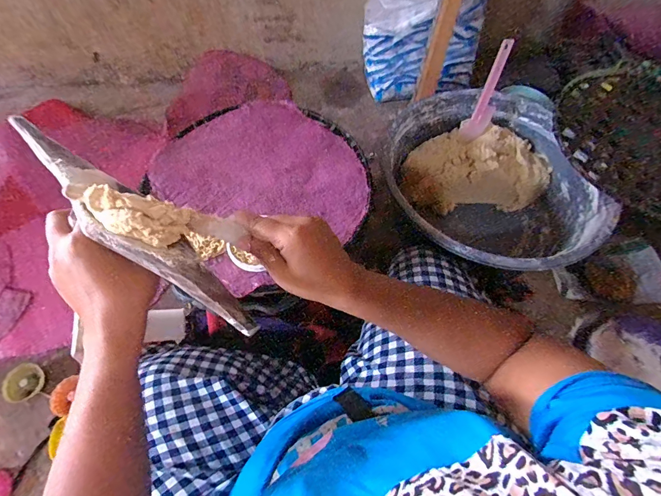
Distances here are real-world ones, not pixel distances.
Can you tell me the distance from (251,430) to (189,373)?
0.405ft

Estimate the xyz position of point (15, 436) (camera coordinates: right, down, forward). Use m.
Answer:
(-0.536, 0.320, 0.605)

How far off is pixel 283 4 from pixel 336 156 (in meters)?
0.560

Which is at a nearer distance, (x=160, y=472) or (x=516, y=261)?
(x=160, y=472)

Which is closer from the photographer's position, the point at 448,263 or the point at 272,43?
the point at 448,263

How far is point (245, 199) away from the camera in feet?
1.823

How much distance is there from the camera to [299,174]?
0.576 meters

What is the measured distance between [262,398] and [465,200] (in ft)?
1.909

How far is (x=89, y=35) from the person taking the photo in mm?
898

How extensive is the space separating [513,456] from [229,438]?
1.165 feet

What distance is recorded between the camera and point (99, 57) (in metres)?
0.946

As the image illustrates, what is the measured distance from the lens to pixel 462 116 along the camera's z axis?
2.548 ft

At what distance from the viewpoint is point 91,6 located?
0.841m

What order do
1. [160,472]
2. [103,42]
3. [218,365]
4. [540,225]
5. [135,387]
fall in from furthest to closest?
[103,42], [540,225], [218,365], [160,472], [135,387]

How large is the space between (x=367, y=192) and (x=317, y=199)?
7.9cm

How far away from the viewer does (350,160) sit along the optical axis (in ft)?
1.920

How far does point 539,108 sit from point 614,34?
342 mm

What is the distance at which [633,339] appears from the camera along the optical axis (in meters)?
0.668

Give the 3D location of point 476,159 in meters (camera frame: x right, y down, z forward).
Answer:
(0.305, -0.186, 0.744)

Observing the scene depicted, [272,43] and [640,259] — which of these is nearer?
[640,259]

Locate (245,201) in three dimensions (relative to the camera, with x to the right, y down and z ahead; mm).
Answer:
(-133, -73, 555)

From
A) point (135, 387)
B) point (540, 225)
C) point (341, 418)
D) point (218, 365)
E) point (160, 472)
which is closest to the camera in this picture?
point (135, 387)

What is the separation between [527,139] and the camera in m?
0.767
